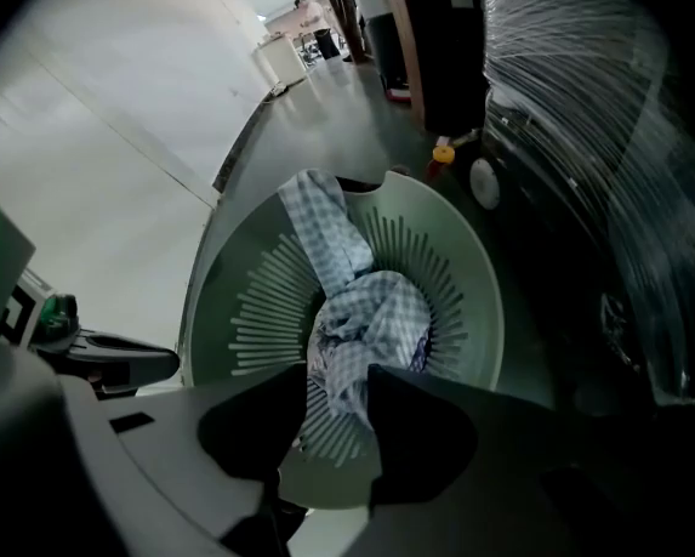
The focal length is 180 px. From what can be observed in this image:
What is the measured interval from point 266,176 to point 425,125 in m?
0.783

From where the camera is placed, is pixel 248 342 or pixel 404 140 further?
pixel 404 140

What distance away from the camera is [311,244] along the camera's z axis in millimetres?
274

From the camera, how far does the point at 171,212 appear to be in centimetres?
64.5

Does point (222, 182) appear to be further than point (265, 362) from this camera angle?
Yes

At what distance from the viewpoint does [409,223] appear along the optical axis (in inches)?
8.64

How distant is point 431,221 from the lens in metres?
0.178

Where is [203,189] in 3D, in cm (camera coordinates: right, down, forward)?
(-82.2, -51.3, 81.6)

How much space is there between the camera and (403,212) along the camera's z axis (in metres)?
0.213

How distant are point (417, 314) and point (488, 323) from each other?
0.171 m

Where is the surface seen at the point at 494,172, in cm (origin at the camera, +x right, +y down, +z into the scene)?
(32.6, -23.1, 31.3)

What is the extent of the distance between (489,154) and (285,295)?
0.540 meters

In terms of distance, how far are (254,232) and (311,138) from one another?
91.4 centimetres

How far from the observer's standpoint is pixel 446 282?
208 mm

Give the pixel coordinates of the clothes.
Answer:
(363, 319)

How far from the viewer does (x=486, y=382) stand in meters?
0.096

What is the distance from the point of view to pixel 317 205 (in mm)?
236

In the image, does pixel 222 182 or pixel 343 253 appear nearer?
pixel 343 253
